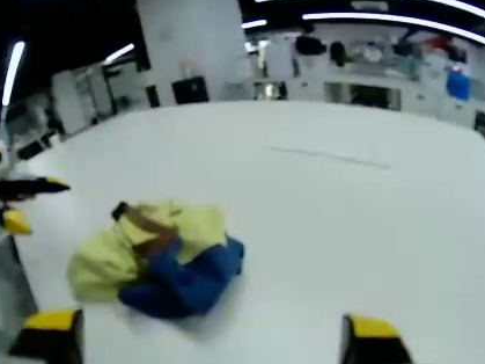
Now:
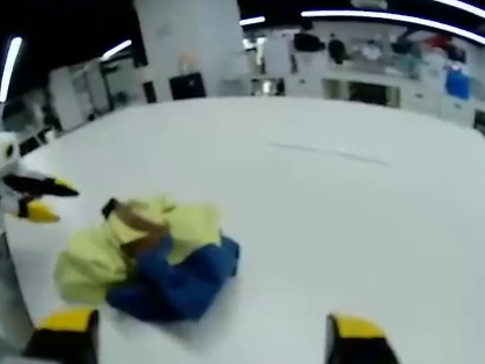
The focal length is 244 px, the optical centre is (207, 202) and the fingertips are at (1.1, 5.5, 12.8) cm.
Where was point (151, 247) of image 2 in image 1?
[161, 248]
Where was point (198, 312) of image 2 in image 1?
[205, 308]
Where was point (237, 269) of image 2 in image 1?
[242, 268]
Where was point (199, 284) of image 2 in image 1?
[206, 282]
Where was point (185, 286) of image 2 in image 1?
[193, 284]
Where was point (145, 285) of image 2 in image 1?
[156, 284]
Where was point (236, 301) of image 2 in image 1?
[242, 299]
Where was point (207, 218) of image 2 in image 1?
[213, 220]
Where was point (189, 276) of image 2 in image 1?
[196, 275]
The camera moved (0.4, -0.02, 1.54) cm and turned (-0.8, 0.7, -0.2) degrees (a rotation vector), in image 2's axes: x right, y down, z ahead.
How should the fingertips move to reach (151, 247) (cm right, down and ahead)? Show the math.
Match in image 1: (161, 248)
Lens distortion: small
With the camera's turn undone = (161, 248) rotated by (0.8, -0.7, 0.2) degrees = (158, 244)
Disparity in x = 158 - 151 = 7 px, too small to triangulate
Estimated depth: about 23.2 cm
Right of the camera: about -5.5 cm
Down from the camera: about 4.4 cm
From the fingertips = (right, down, depth) - fingertips = (-5.5, 4.4, 23.2) - (1.1, 5.5, 12.8) = (-6.6, -1.1, 10.4) cm
Would the fingertips close on that exact spot? no
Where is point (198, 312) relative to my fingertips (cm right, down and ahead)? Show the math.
Match in image 1: (205, 308)
Lens distortion: small
With the camera's turn undone = (205, 308) rotated by (0.8, -0.7, 0.2) degrees = (202, 304)
Disparity in y = 304 - 312 = -8 px, too small to triangulate
Estimated depth: about 19.0 cm
Right of the camera: about -0.7 cm
Down from the camera: about 9.2 cm
From the fingertips = (right, down, depth) - fingertips = (-0.7, 9.2, 19.0) - (1.1, 5.5, 12.8) = (-1.8, 3.7, 6.2) cm
Would the fingertips close on that exact spot? no
